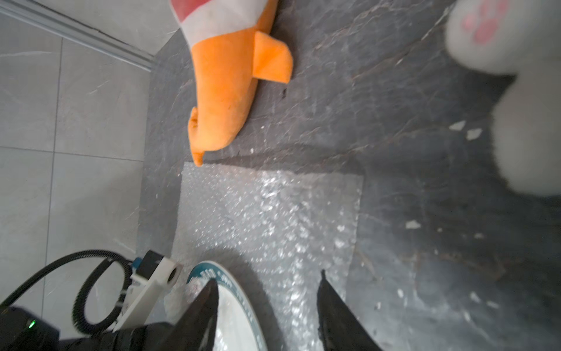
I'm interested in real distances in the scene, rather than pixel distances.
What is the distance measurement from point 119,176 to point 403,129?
0.716 meters

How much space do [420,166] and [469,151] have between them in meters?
0.021

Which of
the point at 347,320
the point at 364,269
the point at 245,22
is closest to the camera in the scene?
the point at 347,320

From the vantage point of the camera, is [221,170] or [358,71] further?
[221,170]

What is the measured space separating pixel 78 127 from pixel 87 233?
27.2 cm

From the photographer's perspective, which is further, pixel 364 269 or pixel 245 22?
pixel 245 22

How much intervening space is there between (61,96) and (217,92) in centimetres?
57.8

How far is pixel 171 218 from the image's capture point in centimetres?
38.2

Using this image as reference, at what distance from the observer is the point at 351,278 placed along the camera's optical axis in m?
0.136

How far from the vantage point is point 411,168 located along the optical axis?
0.116m

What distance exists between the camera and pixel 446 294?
10.2cm

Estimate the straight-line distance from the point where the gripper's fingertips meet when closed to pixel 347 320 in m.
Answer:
0.038

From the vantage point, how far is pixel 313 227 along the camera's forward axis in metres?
0.159

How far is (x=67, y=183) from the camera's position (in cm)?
51.4

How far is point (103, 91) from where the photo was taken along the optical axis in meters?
0.541

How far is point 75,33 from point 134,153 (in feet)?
0.973

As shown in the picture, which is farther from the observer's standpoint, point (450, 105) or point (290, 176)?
point (290, 176)

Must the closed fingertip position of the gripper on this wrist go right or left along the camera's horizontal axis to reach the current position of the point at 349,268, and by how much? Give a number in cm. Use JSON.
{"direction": "right", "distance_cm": 5.3}

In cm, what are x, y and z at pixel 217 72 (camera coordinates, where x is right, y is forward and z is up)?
(-4.8, 17.2, 8.4)

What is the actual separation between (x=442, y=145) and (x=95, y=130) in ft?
2.403

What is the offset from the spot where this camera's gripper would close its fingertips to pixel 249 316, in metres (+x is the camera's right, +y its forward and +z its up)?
(-0.023, 0.091, -0.074)

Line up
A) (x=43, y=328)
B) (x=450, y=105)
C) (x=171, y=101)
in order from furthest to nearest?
(x=171, y=101)
(x=43, y=328)
(x=450, y=105)

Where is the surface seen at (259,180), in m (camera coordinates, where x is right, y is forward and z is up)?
(-0.015, 0.208, -0.005)

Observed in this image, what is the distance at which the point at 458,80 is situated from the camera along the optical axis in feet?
0.339

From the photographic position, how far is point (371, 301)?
0.126 meters

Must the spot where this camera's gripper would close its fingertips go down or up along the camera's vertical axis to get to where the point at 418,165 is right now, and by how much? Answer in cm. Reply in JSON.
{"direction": "up", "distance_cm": 5.6}

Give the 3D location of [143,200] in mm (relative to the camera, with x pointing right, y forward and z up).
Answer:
(-354, 538, -64)
